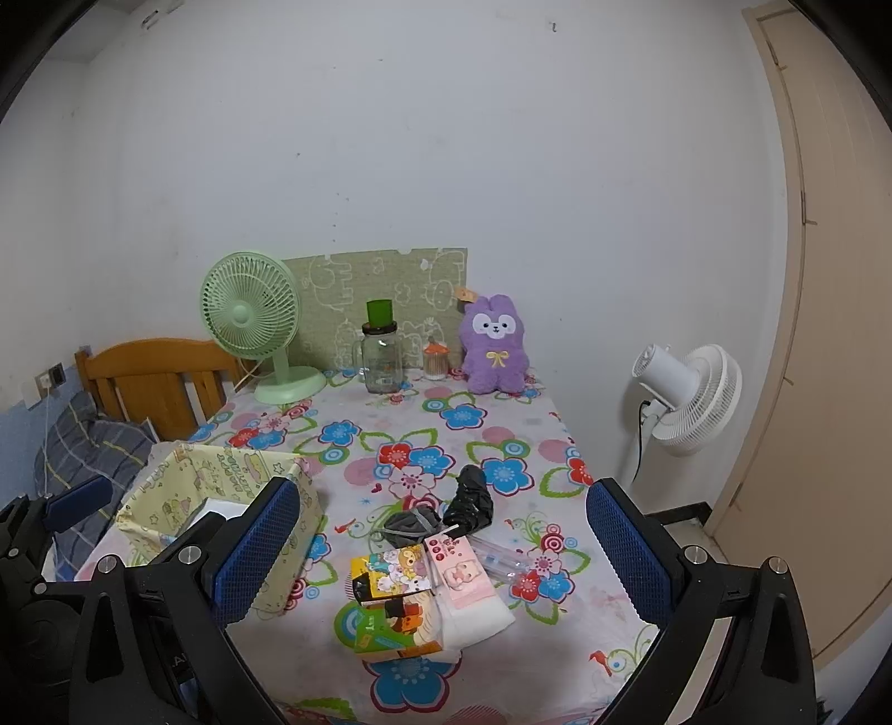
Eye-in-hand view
Turn this photo 90° to the right: does the green desk fan at (249, 293) end up above or below the purple plush toy at (490, 330)?
[A] above [B] below
A

If a push sent the purple plush toy at (490, 330) sliding toward the green desk fan at (249, 293), which direction would it head from the camera's viewpoint, right or left?
[A] left [B] right
A

